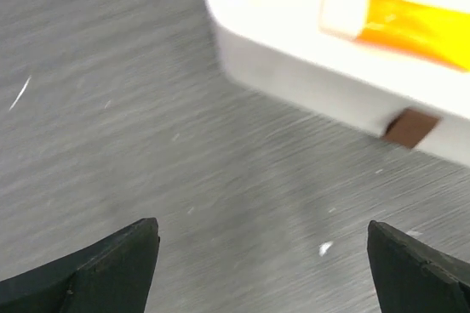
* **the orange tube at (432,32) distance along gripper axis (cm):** 16.1
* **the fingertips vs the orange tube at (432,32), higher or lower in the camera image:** lower
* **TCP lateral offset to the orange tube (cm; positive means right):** 11.6
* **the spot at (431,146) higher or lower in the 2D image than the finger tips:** higher
